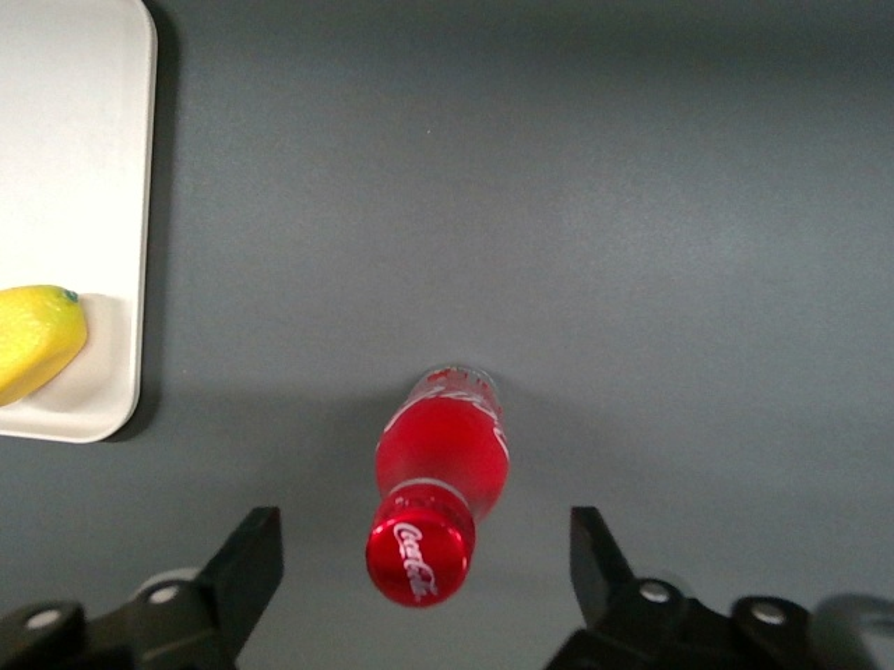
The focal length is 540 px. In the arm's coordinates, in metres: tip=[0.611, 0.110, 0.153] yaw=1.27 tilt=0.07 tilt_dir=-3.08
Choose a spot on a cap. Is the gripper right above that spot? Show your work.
Cap: at (421, 545)
Where the gripper would land: (419, 520)
Offset right in the image ≈ 0.002 m
Offset up in the image ≈ 0.004 m
Image right, in the arm's axes = (cos(yaw), sin(yaw)) = (cos(1.27), sin(1.27)) = (0.296, 0.955)
Image up, in the arm's axes = (-sin(yaw), cos(yaw)) = (-0.955, 0.296)
Move = offset right × image right + offset up × image up = 0.002 × (0.296, 0.955) + 0.004 × (-0.955, 0.296) = (-0.003, 0.003) m
New position = tip + move = (0.611, 0.110) + (-0.003, 0.003) = (0.608, 0.113) m
Distance to move = √((-0.003)² + 0.003²) = 0.004 m
Lined up (within 0.02 m)? 0.004 < 0.02, so yes
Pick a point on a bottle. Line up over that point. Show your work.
Bottle: at (442, 454)
Where the gripper would land: (419, 520)
Offset right in the image ≈ 0.005 m
Offset up in the image ≈ 0.013 m
Image right, in the arm's axes = (cos(yaw), sin(yaw)) = (cos(1.27), sin(1.27)) = (0.296, 0.955)
Image up, in the arm's axes = (-sin(yaw), cos(yaw)) = (-0.955, 0.296)
Move = offset right × image right + offset up × image up = 0.005 × (0.296, 0.955) + 0.013 × (-0.955, 0.296) = (-0.011, 0.009) m
New position = tip + move = (0.611, 0.110) + (-0.011, 0.009) = (0.600, 0.119) m
Distance to move = √((-0.011)² + 0.009²) = 0.014 m
Lined up before the move (within 0.02 m)? 0.014 < 0.02, so yes
